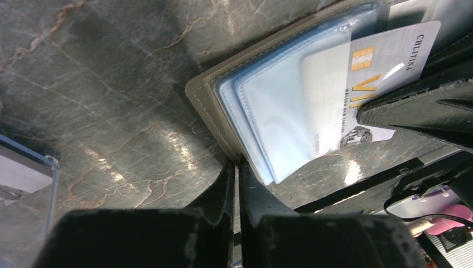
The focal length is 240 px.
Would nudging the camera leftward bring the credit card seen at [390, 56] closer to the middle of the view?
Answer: no
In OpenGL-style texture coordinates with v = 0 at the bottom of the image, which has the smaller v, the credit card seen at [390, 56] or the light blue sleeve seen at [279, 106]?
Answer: the light blue sleeve
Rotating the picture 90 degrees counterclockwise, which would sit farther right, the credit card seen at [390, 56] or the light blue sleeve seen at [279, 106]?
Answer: the light blue sleeve
